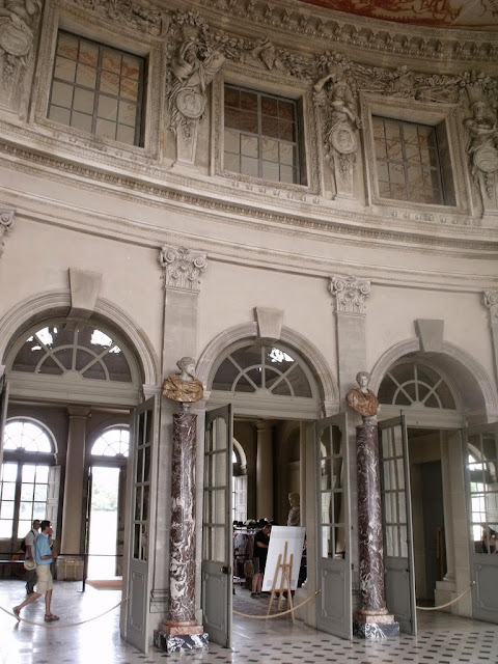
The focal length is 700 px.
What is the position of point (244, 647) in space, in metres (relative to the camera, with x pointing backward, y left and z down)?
(-8.21, 0.05, 3.69)

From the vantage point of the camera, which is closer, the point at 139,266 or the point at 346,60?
the point at 139,266

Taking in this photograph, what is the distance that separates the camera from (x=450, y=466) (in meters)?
11.5

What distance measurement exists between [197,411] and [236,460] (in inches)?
400

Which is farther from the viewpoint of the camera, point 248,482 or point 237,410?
point 248,482

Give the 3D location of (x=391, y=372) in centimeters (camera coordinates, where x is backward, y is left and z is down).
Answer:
(-1125, -229, 66)

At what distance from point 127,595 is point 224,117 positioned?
724 cm

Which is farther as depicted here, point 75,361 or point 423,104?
point 423,104

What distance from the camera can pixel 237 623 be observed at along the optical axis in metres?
9.91

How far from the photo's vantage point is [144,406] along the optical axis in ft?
29.2

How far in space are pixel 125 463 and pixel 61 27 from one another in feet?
37.2

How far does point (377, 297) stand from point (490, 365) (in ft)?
7.01

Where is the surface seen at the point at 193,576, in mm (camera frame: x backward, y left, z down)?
(-8484, 671, 2952)

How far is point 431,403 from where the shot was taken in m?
11.5

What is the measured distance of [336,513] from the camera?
9477 millimetres

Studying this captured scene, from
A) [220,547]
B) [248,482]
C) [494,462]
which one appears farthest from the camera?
[248,482]

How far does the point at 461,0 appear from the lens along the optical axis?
11.4m

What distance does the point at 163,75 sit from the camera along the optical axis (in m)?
10.4

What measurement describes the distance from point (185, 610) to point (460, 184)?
26.3ft

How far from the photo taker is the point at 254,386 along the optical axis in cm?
1010

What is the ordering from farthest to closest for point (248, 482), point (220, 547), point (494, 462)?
1. point (248, 482)
2. point (494, 462)
3. point (220, 547)

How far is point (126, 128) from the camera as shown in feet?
33.8

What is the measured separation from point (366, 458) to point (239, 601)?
425cm
